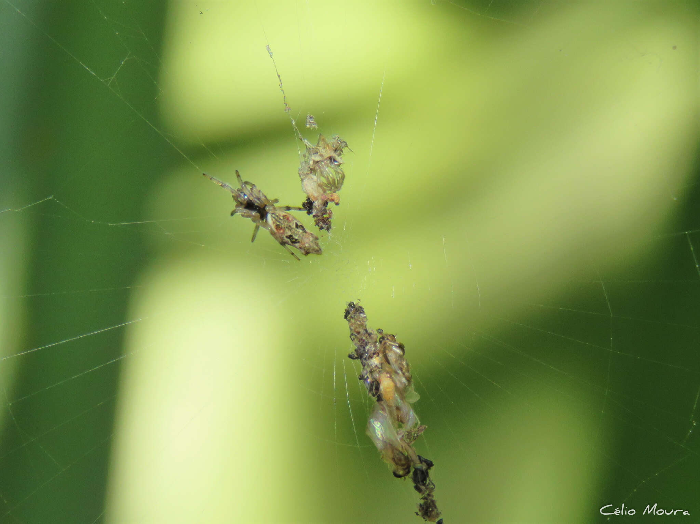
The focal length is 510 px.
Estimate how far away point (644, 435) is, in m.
0.035
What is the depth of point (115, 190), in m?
0.042
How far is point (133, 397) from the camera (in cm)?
4.0
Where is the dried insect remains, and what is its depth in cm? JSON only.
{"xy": [392, 405], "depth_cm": 3.2}
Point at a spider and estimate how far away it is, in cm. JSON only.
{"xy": [270, 217], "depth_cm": 3.5}
